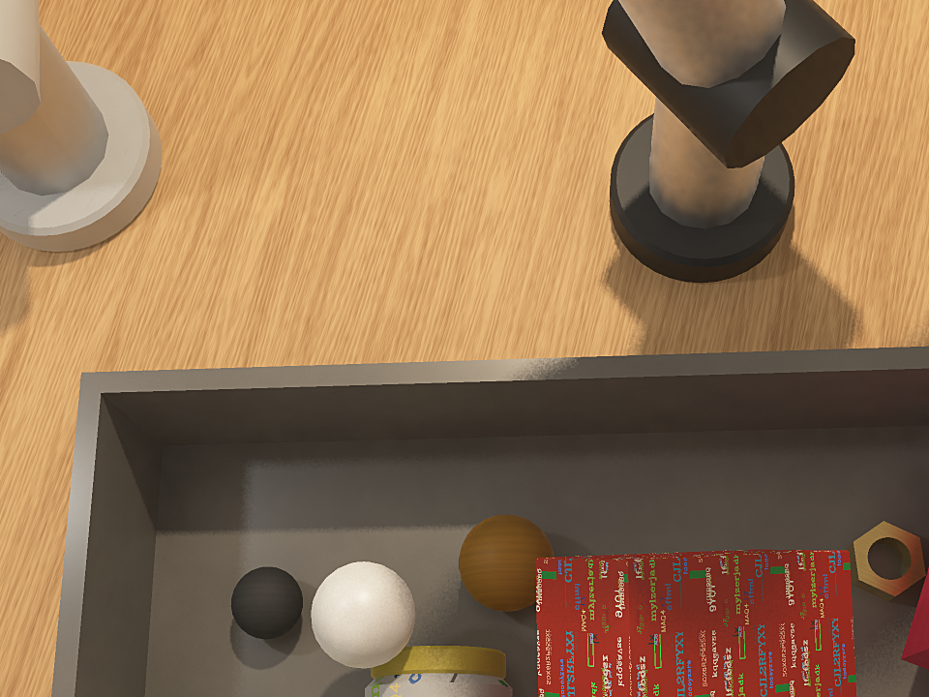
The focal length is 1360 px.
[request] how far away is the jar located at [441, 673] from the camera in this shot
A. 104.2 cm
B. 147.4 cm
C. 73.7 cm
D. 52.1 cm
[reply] C.
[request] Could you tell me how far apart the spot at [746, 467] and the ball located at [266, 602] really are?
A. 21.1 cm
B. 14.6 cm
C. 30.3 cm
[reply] C.
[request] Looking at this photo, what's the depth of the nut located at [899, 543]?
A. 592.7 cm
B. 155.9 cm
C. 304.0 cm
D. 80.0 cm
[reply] D.
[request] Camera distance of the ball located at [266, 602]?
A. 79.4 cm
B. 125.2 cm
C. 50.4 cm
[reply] A.
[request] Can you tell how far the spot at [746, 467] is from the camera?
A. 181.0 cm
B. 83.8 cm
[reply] B.
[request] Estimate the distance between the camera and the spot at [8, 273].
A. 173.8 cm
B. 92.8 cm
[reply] B.
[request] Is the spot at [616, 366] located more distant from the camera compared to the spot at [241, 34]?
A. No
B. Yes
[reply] A.
